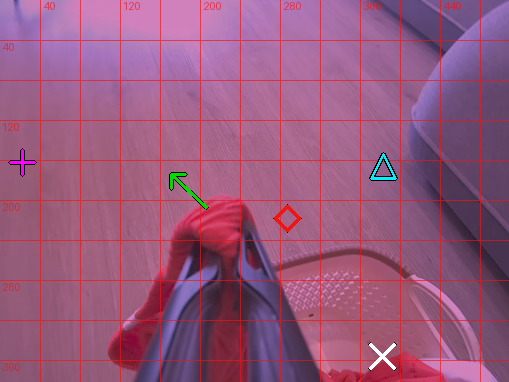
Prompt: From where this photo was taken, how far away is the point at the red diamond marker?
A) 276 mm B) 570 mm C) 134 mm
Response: B

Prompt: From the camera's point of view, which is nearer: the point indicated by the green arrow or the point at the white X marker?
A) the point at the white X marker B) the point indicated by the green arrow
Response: A

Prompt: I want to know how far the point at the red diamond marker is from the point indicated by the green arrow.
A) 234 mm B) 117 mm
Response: A

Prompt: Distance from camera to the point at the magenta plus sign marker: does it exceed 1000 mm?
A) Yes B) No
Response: B

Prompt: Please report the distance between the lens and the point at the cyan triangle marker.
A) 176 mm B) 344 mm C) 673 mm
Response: C

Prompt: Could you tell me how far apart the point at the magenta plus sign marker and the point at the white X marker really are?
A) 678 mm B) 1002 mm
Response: A

